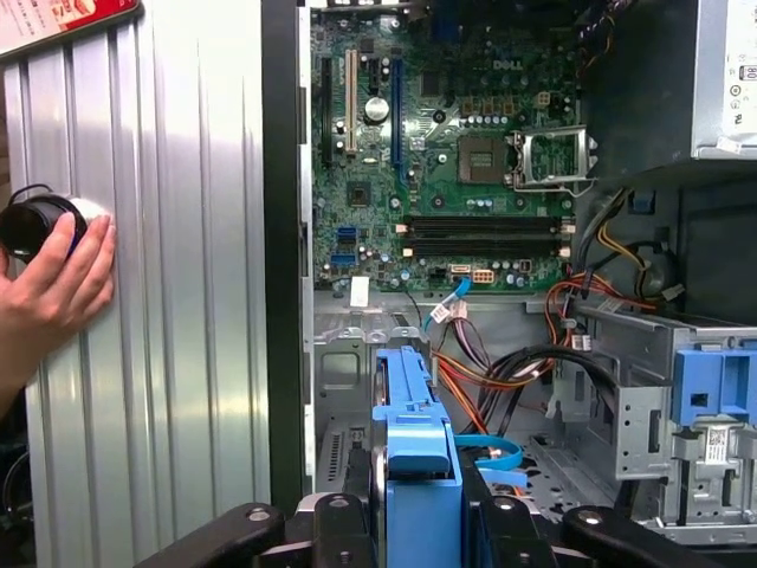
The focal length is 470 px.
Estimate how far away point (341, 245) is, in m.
0.420
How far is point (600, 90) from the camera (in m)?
0.394
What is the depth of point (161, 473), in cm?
44.8
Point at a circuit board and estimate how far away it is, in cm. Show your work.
Pixel: (416, 111)
Endpoints: (442, 289), (445, 40)
Size in pixels = √((445 − 442)² + (289 − 40)²) = 249 px
True size ≈ 22.1 cm
Depth = focal length × true size / size in pixels = 470 × 22.1 / 249 = 41.7 cm
